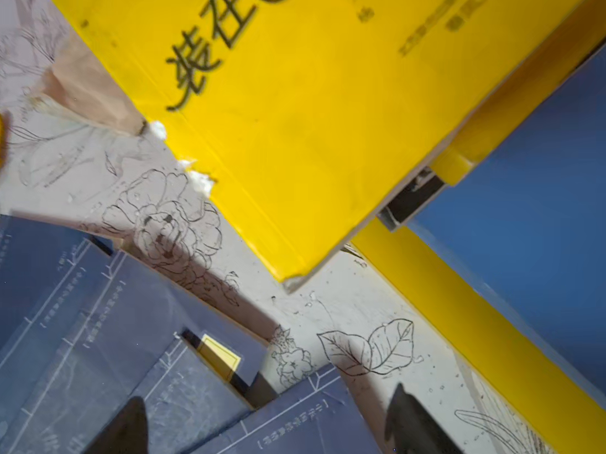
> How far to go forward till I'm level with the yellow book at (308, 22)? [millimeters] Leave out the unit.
34
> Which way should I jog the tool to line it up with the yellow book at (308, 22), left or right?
right
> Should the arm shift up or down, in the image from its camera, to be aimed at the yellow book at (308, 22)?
up
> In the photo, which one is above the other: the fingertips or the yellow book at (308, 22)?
the yellow book at (308, 22)
